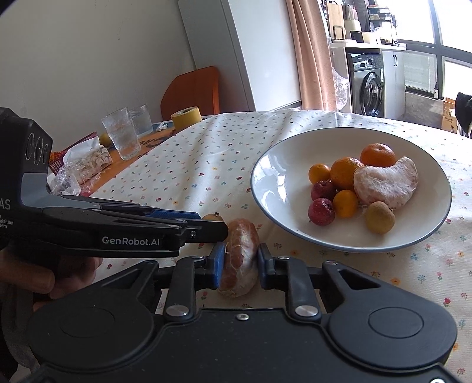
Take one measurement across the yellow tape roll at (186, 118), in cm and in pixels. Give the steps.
True size ≈ 7.8 cm
Opposite edges: (173, 124), (199, 111)
Size in pixels = √((199 − 173)² + (124 − 111)²) = 29 px
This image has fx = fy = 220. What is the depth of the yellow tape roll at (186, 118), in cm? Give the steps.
Distance = focal length × true size / size in pixels = 220 × 7.8 / 29 = 59.2 cm
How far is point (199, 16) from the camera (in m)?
0.909
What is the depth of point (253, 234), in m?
0.147
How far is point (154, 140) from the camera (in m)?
0.578
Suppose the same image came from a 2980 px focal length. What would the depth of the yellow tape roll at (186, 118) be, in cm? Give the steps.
Distance = focal length × true size / size in pixels = 2980 × 7.8 / 29 = 801.5 cm
